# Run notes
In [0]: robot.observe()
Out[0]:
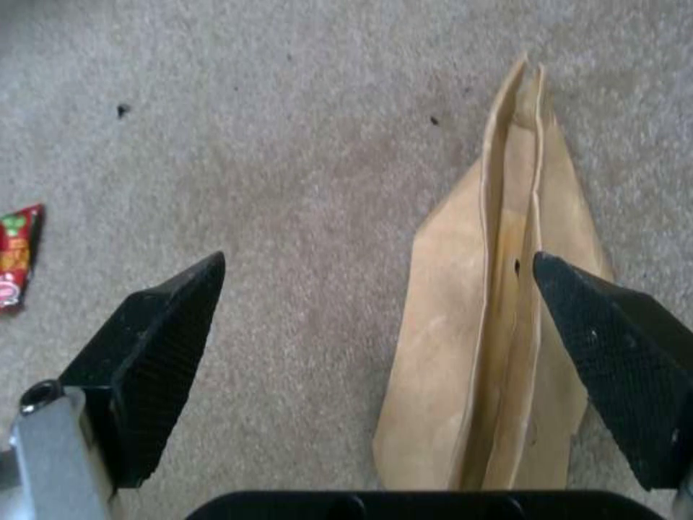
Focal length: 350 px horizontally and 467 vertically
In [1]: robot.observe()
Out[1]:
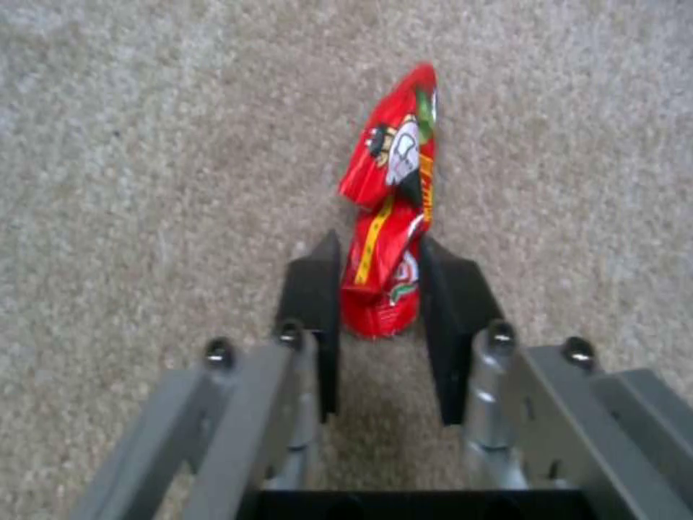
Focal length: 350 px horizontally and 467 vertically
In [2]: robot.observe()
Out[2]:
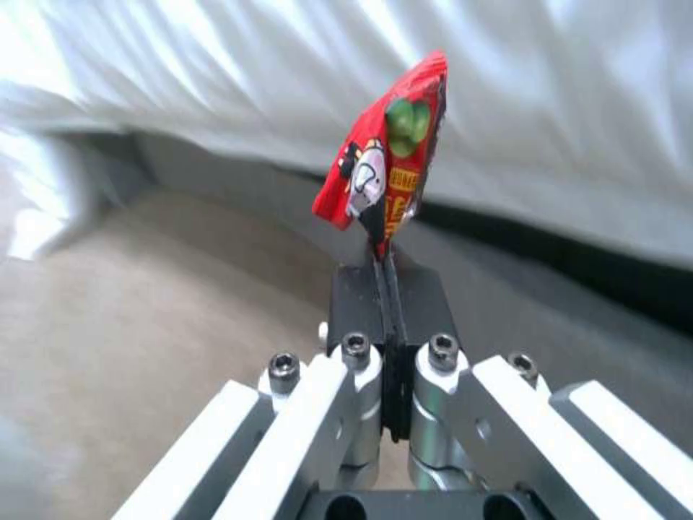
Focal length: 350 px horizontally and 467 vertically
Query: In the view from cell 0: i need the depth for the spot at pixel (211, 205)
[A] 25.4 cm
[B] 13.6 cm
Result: [A]
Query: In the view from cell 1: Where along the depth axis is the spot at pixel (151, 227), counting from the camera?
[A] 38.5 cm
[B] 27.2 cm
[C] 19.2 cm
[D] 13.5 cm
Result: [D]
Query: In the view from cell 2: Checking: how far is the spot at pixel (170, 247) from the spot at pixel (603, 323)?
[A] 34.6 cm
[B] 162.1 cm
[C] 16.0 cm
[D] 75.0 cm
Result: [D]
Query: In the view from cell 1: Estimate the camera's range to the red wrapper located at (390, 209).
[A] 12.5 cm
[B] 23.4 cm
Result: [A]
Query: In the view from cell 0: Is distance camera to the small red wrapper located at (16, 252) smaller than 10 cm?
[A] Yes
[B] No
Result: [B]
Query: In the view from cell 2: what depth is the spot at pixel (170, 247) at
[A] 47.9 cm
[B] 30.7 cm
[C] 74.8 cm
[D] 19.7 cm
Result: [C]
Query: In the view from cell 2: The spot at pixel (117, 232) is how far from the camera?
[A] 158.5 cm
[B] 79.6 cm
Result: [B]
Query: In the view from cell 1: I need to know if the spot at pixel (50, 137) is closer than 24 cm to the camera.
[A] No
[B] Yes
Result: [B]
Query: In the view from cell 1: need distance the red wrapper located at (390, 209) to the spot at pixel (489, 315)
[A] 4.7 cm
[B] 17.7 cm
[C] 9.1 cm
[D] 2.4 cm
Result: [A]
